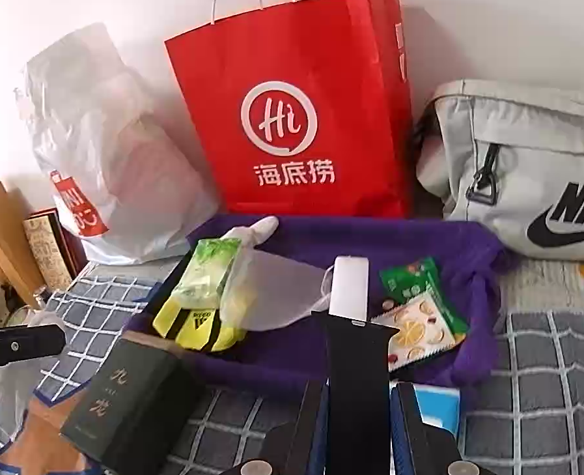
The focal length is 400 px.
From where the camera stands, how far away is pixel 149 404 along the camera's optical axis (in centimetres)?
28.1

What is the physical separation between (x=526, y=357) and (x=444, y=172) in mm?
207

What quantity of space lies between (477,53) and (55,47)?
0.472 metres

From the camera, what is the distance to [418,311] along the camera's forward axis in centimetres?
32.5

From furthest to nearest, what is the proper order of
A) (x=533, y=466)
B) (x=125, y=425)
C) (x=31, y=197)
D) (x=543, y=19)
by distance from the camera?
(x=31, y=197) > (x=543, y=19) > (x=125, y=425) > (x=533, y=466)

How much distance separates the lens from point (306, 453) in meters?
0.081

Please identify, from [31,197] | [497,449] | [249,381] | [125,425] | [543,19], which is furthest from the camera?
[31,197]

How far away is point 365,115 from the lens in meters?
0.371

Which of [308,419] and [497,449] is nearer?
[308,419]

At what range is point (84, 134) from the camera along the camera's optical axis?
407mm

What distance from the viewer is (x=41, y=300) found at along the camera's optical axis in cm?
80.3

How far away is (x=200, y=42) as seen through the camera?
0.382 m

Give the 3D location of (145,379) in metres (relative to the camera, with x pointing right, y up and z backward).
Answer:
(-0.121, -0.108, -0.292)

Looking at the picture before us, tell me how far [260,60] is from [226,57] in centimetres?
3.9

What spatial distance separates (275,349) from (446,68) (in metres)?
0.367

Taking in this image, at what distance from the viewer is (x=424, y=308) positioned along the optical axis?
324mm

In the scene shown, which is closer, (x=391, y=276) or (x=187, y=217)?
(x=391, y=276)

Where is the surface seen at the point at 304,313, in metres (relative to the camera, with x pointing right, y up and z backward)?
(0.011, -0.068, -0.358)

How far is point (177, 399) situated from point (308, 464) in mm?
265

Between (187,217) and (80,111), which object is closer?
(80,111)

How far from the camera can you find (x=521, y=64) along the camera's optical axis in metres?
0.383

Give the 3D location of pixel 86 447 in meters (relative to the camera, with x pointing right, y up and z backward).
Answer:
(-0.166, -0.151, -0.249)

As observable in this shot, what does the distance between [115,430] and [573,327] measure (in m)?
0.392
